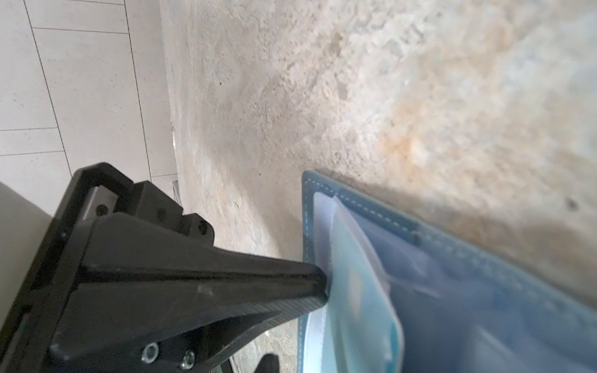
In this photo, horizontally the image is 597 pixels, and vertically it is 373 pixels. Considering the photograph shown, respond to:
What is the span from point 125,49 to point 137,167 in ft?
0.636

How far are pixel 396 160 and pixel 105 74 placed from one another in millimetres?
579

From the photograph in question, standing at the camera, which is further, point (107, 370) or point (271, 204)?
point (271, 204)

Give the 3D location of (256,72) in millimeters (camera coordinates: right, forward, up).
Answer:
(-21, 161, 54)

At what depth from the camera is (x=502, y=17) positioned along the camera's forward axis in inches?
2.11

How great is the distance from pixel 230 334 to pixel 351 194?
0.071 metres

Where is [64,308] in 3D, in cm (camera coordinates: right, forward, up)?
(-7.1, 9.8, -3.5)

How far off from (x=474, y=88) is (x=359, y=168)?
0.041 meters

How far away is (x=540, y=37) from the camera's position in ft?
0.160

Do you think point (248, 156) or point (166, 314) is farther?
point (248, 156)

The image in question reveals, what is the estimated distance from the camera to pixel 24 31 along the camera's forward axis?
0.465 meters

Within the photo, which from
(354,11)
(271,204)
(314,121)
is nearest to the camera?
(354,11)

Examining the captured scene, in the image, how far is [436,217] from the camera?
0.237 ft

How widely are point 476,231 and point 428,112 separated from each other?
0.026 meters

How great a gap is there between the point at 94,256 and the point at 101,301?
0.050ft

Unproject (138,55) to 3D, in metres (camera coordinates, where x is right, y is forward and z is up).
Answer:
(-0.260, 0.531, 0.200)

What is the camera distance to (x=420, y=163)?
0.074 meters

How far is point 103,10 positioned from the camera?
49.0 centimetres

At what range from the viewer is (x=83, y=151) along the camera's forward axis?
1.835 feet

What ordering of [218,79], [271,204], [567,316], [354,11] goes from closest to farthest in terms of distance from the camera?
[567,316], [354,11], [271,204], [218,79]

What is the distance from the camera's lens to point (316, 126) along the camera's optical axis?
0.115m

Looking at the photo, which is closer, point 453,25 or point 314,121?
point 453,25

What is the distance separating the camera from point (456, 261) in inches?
2.56
